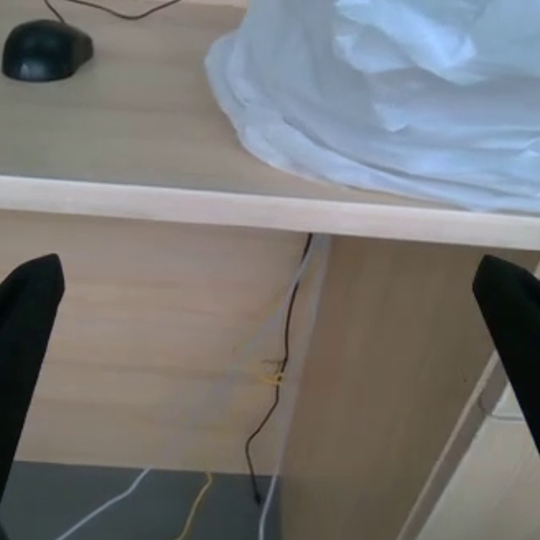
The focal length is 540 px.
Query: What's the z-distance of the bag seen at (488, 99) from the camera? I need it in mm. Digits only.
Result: 224
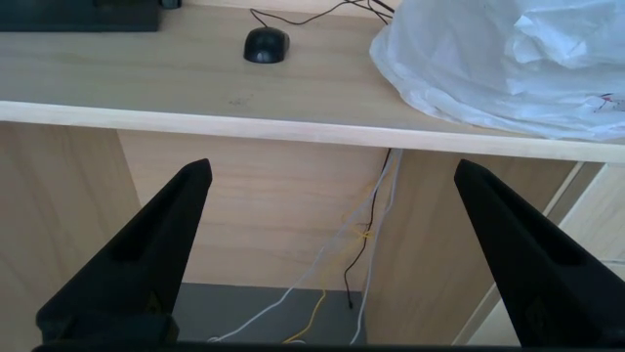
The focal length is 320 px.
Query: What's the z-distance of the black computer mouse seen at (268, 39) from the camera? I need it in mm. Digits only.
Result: 376
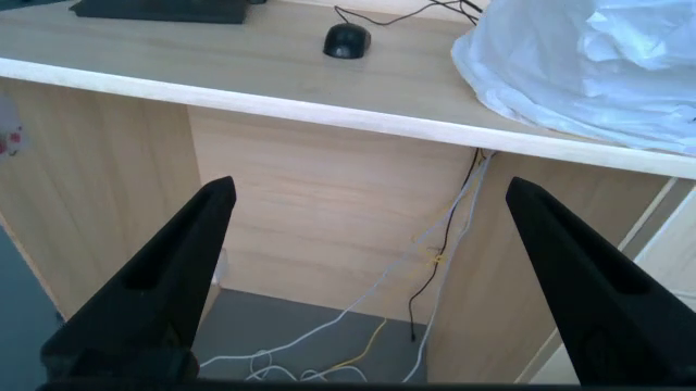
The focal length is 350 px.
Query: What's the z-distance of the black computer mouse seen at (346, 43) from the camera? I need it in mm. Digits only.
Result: 416
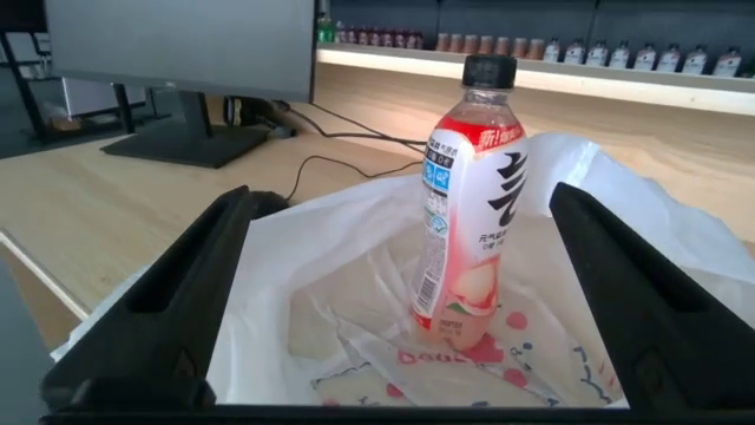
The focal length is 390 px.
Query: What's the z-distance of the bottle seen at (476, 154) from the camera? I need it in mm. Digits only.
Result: 215
